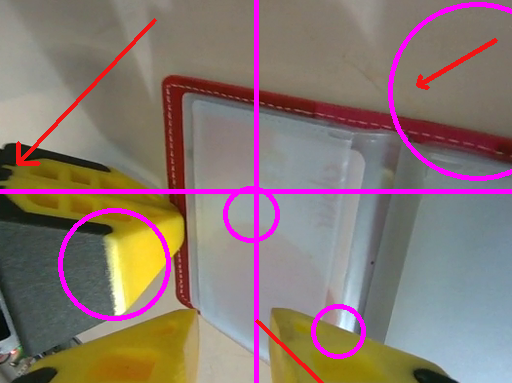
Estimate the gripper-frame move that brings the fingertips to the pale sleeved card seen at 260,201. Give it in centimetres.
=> Right 0.8 centimeters, up 1.5 centimeters, forward 3.7 centimeters
